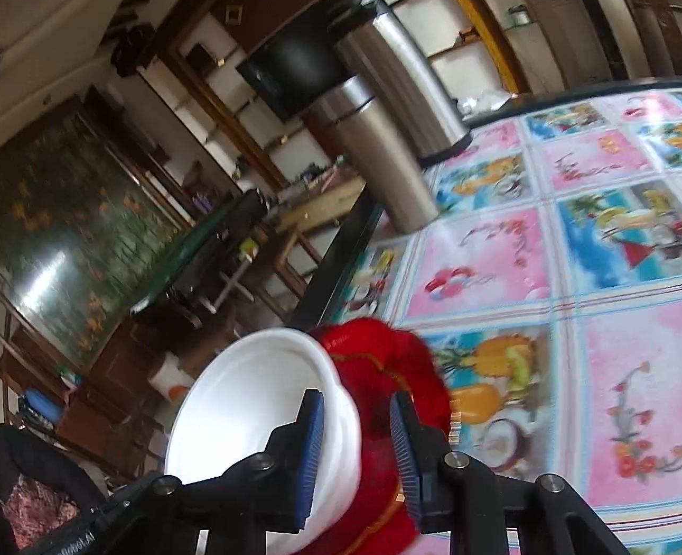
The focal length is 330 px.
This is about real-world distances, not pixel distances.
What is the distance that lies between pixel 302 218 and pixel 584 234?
8.307 feet

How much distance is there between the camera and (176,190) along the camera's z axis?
3.130 metres

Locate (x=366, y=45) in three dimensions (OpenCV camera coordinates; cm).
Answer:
(3.5, -35.6, 40.1)

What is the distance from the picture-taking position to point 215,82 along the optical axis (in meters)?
2.428

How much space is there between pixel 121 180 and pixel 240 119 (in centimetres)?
136.7

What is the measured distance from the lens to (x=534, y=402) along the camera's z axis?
157 mm

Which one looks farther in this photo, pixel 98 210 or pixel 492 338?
pixel 98 210

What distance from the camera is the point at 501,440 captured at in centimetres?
15.3

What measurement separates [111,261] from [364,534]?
3.189 m

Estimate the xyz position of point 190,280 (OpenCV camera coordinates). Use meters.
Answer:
(-0.739, 0.001, 1.482)

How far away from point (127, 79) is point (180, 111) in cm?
90.5

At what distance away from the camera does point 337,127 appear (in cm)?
32.1

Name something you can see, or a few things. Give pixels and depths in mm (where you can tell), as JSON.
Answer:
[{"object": "patterned tablecloth", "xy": [634, 247]}, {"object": "red plates", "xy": [386, 374], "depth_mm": 212}]

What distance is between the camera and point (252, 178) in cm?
306.3

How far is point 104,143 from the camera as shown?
2526 millimetres

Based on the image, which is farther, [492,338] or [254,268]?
[254,268]

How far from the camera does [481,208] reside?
0.332 m
